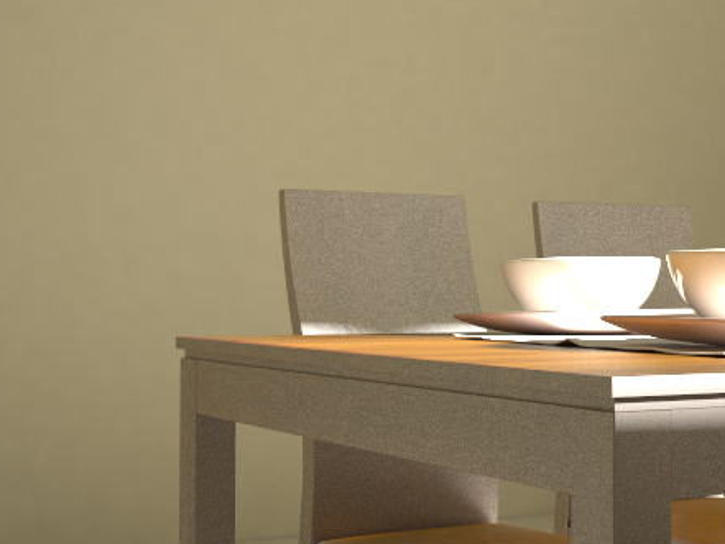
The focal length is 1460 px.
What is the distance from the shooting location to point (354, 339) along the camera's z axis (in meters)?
1.96

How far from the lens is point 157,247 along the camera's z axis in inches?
189

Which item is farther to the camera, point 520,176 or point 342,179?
point 520,176

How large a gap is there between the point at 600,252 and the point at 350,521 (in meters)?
0.75

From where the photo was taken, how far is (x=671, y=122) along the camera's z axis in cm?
578

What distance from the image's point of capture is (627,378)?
3.84ft

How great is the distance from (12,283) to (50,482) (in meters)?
0.64

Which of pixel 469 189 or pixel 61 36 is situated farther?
pixel 469 189

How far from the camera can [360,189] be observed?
5.14 meters

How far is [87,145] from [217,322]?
2.38 feet

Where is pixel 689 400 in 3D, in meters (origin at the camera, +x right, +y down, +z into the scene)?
(0.27, 0.11, 1.21)

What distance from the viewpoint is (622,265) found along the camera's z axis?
6.61ft

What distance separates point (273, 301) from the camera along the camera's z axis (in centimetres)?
498

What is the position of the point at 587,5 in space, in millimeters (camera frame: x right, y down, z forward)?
(871, -1030, 5594)

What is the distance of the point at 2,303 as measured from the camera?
4.56 metres

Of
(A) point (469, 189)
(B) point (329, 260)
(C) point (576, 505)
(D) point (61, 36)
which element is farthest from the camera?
(A) point (469, 189)

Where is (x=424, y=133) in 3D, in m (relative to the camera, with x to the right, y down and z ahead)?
(0.23, -0.50, 5.26)

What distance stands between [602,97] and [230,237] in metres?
1.65

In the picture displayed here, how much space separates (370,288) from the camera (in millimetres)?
2379

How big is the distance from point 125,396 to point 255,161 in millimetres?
900

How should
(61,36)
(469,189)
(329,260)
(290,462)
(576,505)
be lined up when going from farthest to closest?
1. (469,189)
2. (290,462)
3. (61,36)
4. (329,260)
5. (576,505)

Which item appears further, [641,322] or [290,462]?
[290,462]

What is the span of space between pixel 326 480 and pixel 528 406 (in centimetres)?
102
